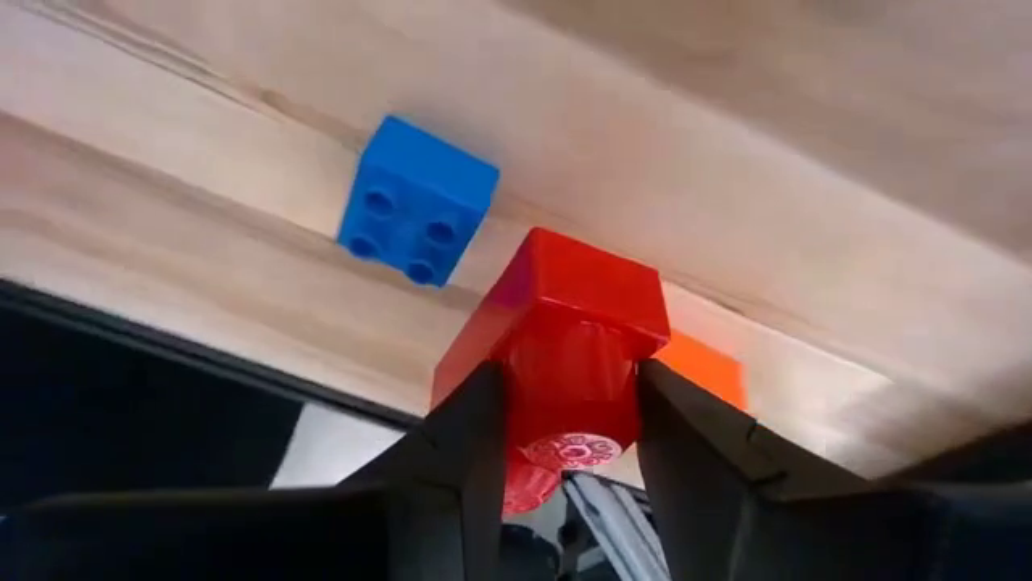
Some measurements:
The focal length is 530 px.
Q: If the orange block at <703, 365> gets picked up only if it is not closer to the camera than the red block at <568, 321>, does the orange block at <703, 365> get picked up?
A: yes
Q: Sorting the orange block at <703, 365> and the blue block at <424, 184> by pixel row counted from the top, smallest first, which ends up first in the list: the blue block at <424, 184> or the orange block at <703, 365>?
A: the blue block
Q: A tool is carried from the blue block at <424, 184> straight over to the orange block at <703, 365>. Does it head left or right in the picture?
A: right
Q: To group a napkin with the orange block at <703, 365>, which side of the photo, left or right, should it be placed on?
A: right
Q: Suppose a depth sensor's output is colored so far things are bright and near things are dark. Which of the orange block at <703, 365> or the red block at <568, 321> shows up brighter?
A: the orange block
